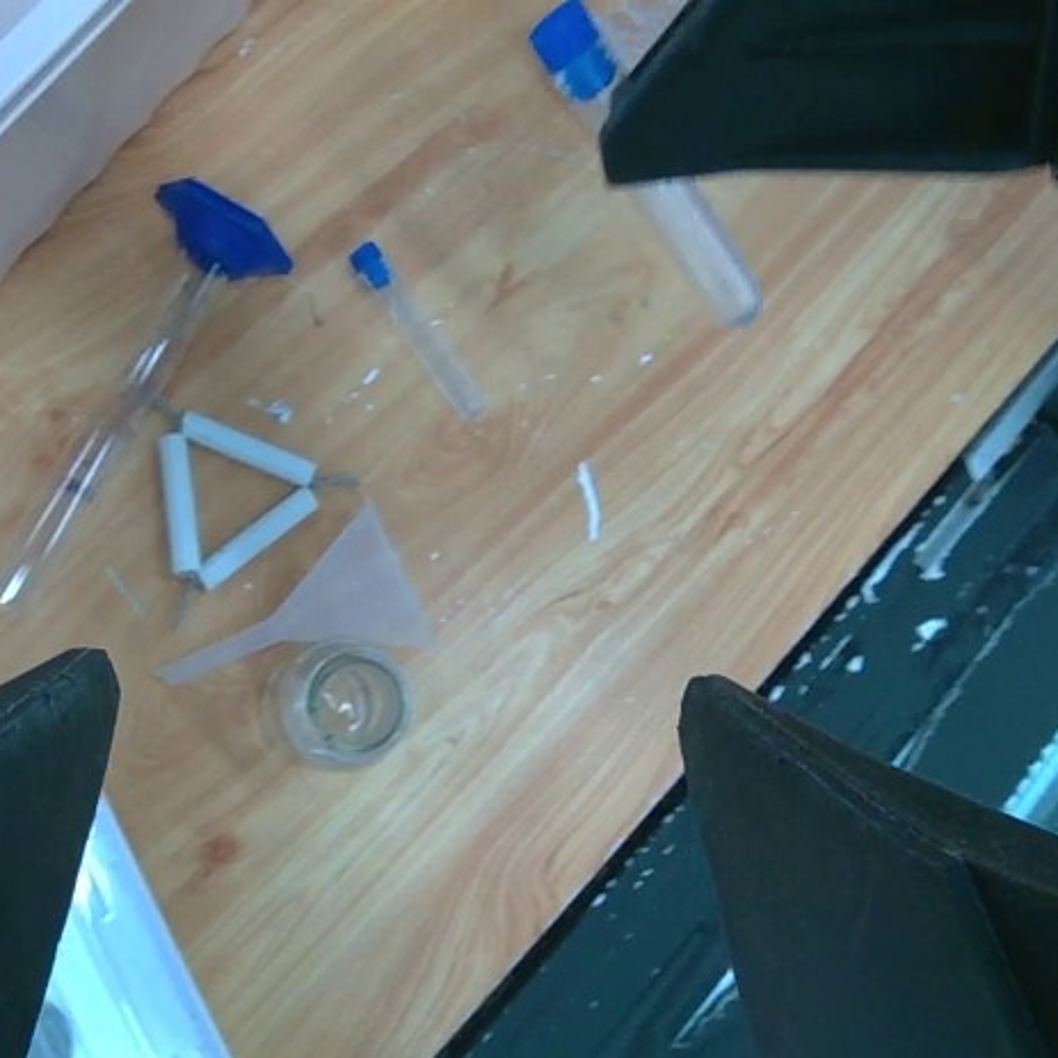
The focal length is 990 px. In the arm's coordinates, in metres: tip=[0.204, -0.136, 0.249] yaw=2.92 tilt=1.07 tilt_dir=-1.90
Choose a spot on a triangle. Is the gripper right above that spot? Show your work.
Triangle: at (222, 492)
Where the gripper would land: (276, 716)
Gap right in the image ~ -0.025 m
Gap up in the image ~ 0.087 m
Image right, in the arm's axes = (cos(yaw), sin(yaw)) = (cos(2.92), sin(2.92)) = (-0.976, 0.220)
Image up, in the arm's axes = (-sin(yaw), cos(yaw)) = (-0.220, -0.976)
Move = gap right * image right + gap up * image up = -0.025 * (-0.976, 0.220) + 0.087 * (-0.220, -0.976) = (0.005, -0.090) m
Goal = tip + move = (0.204, -0.136) + (0.005, -0.090) = (0.209, -0.226) m
Distance to move = sqrt(0.005**2 + (-0.090)**2) = 0.090 m
Lined up (within 0.02 m)? 0.090 >= 0.02, so no
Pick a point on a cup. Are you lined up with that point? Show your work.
Cup: at (341, 707)
Where the gripper would land: (276, 716)
Gap right in the image ~ 0.024 m
Gap up in the image ~ 0.004 m
Image right, in the arm's axes = (cos(yaw), sin(yaw)) = (cos(2.92), sin(2.92)) = (-0.976, 0.220)
Image up, in the arm's axes = (-sin(yaw), cos(yaw)) = (-0.220, -0.976)
Move = gap right * image right + gap up * image up = 0.024 * (-0.976, 0.220) + 0.004 * (-0.220, -0.976) = (-0.024, 0.001) m
Goal = tip + move = (0.204, -0.136) + (-0.024, 0.001) = (0.180, -0.135) m
Distance to move = sqrt((-0.024)**2 + 0.001**2) = 0.024 m
Lined up (within 0.02 m)? 0.024 >= 0.02, so no
